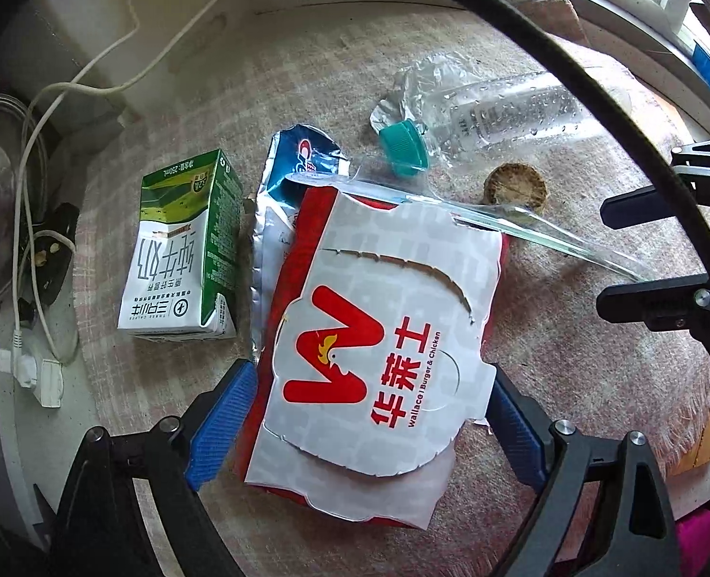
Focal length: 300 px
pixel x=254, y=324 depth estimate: 0.133 m
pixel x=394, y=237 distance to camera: 0.103 m
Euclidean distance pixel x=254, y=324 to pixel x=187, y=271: 0.046 m
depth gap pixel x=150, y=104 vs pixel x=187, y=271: 0.091 m
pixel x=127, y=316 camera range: 0.126 m
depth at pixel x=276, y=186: 0.141 m
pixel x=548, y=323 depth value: 0.133 m
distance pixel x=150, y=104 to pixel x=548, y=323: 0.413 m
